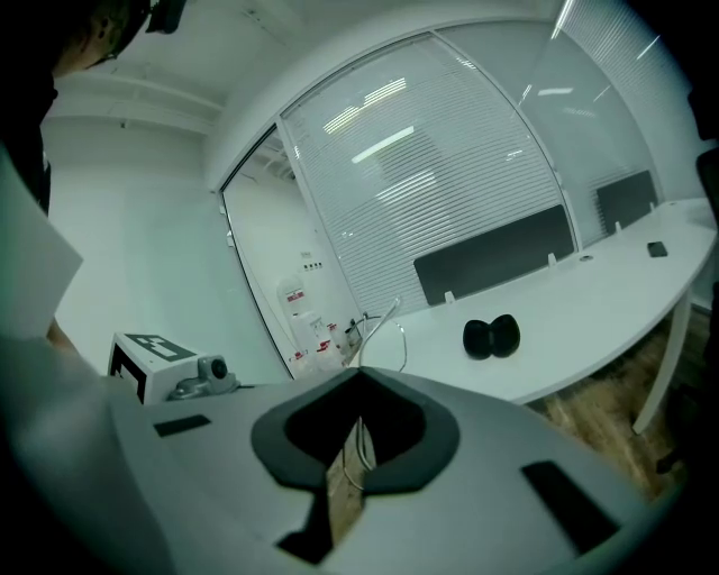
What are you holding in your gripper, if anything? Nothing clearly visible
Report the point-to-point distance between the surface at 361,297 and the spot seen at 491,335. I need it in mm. 638
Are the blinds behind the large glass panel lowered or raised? Lowered
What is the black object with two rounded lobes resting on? It is resting on the white table.
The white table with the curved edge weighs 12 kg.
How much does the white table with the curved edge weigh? The white table weighs 12 kg.
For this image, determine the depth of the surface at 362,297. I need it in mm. 895
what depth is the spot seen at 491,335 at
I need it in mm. 348
